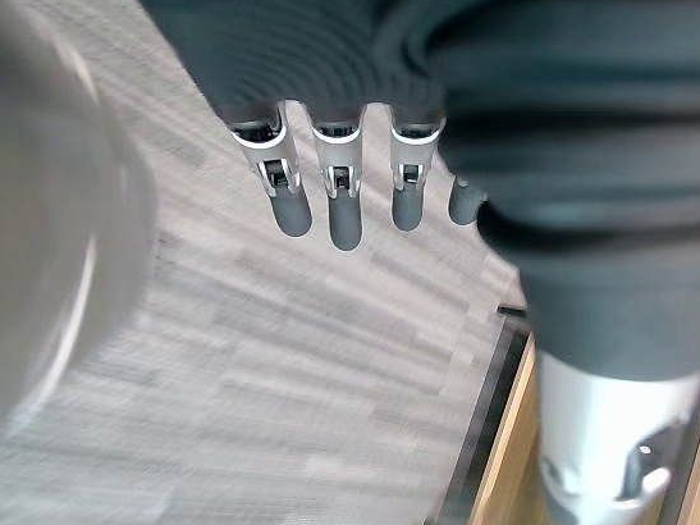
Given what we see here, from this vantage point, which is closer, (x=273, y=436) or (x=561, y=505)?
(x=561, y=505)

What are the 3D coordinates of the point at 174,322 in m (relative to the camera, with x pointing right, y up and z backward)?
(-0.241, -0.084, -0.550)

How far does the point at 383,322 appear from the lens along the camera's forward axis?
0.749m

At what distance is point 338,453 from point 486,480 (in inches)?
13.71

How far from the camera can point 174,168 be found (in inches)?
21.17

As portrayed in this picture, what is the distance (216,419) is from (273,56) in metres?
0.611

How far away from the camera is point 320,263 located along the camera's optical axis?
67.2 centimetres

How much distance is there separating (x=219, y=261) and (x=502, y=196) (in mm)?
561

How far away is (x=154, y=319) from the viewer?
536 millimetres

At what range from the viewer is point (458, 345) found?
861 mm

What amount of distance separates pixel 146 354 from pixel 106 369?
46 millimetres

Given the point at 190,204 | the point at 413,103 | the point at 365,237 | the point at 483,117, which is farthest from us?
the point at 365,237

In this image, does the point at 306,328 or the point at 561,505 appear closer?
the point at 561,505

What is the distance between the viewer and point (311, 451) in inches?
26.85

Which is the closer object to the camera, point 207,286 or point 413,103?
point 413,103

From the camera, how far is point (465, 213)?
0.528ft

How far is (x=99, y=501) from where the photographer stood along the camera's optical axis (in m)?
0.509

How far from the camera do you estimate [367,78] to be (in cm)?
7.5

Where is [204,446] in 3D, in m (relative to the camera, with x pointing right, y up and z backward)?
(-0.218, -0.277, -0.579)

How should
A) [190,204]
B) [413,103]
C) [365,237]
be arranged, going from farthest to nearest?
[365,237] → [190,204] → [413,103]

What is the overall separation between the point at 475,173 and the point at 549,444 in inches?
2.09

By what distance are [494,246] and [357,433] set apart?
0.745 metres

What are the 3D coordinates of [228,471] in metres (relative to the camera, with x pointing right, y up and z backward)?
(-0.191, -0.330, -0.601)
